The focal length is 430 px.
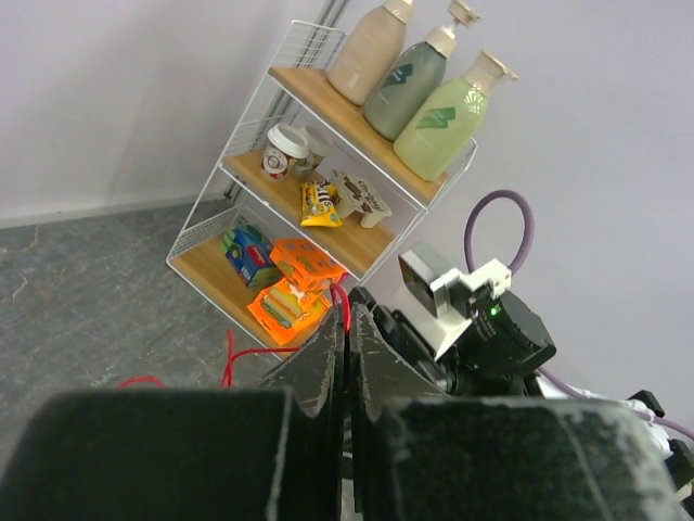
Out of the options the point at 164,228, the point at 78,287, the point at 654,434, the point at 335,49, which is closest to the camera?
the point at 654,434

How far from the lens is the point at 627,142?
2.113 ft

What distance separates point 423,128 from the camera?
0.597 m

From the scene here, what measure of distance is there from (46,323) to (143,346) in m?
0.132

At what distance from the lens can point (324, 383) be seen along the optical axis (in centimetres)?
8.1

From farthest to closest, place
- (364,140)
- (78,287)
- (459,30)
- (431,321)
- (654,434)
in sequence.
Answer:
(459,30) → (78,287) → (364,140) → (654,434) → (431,321)

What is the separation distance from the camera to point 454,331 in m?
0.296

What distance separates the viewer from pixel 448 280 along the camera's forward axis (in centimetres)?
27.6

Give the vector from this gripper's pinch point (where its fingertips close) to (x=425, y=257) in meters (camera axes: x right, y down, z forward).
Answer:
(0.051, -0.022, 0.140)

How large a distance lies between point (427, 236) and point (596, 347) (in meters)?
0.360

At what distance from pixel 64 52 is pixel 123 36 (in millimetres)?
80

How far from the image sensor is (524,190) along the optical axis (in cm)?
73.1

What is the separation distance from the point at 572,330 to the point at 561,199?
0.236 meters

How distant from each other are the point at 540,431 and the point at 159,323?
748 millimetres

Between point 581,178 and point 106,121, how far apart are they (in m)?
0.775

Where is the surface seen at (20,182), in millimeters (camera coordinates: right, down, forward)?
(-517, -122, 652)

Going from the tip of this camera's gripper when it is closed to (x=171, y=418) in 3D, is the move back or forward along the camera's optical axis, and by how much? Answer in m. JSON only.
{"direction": "back", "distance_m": 0.117}

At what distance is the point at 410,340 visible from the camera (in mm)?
298

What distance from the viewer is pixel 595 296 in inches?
28.45

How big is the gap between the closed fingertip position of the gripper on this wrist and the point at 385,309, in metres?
0.182

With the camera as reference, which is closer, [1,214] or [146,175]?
[1,214]

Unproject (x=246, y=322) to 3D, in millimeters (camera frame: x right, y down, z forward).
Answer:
(-199, 114, 789)

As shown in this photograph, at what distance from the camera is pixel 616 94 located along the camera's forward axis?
0.634 metres

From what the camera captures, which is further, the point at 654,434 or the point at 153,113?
the point at 153,113

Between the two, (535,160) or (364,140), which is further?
(535,160)

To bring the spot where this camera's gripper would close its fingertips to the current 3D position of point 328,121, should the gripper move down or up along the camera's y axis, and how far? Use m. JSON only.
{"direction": "up", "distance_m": 0.213}

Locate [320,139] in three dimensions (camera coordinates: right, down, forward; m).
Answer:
(-0.059, -0.214, 0.744)
